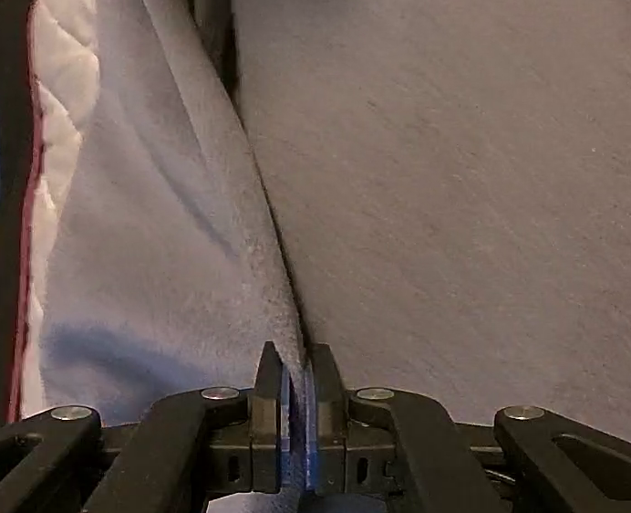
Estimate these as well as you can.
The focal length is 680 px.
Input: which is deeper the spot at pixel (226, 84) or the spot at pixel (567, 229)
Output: The spot at pixel (226, 84)
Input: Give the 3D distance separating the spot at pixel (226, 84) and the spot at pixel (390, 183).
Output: Approx. 7.5 cm
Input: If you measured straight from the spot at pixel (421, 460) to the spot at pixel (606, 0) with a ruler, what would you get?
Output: Approx. 10.2 cm
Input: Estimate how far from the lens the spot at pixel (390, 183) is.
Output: Approx. 15.5 cm
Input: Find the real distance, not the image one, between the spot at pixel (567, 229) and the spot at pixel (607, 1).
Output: Approx. 5.0 cm
